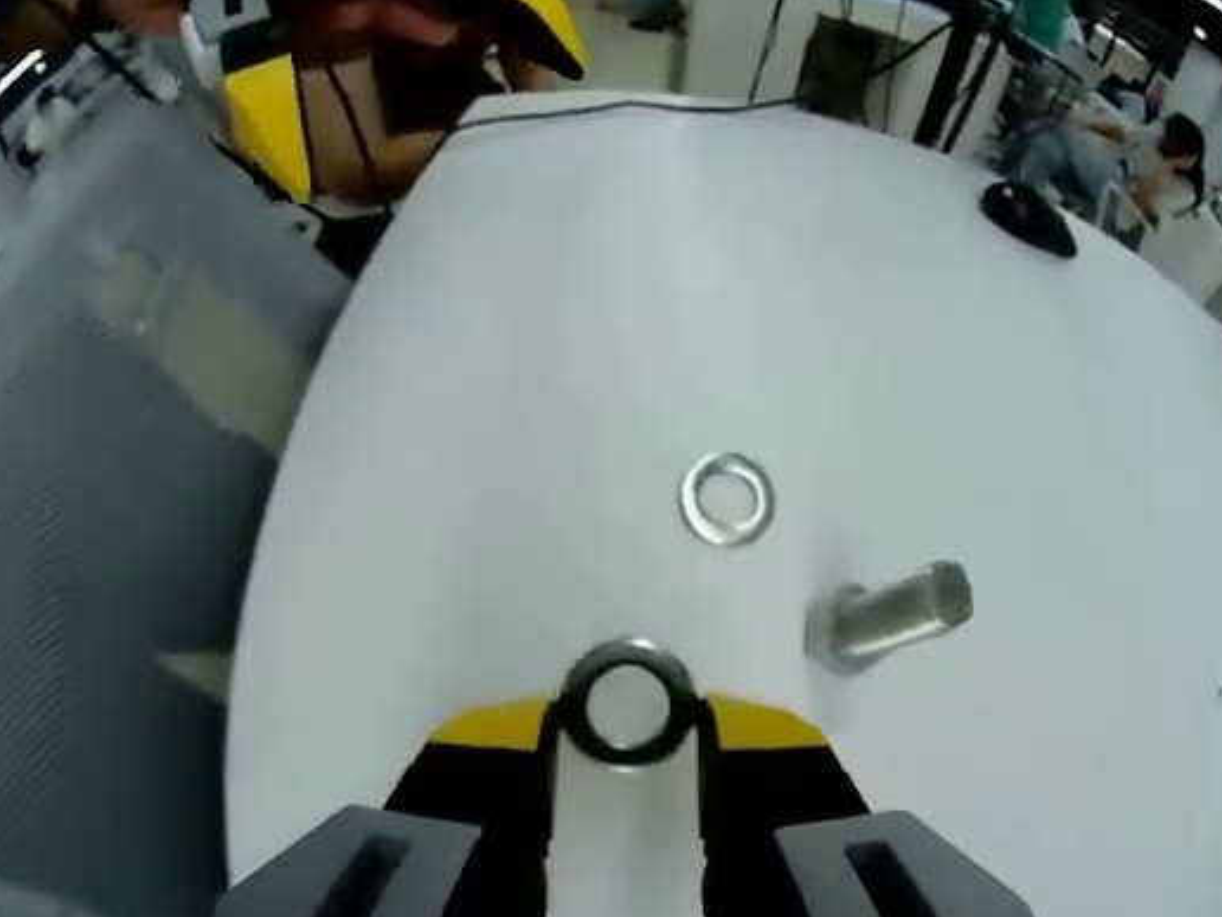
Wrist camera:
* **the loose washer at (728, 498) breadth:** 1.4 inches.
* **the bolt distance from lens:** 4.5 inches.
* **farther from lens, the held washer at (628, 704) or the loose washer at (728, 498):** The loose washer.
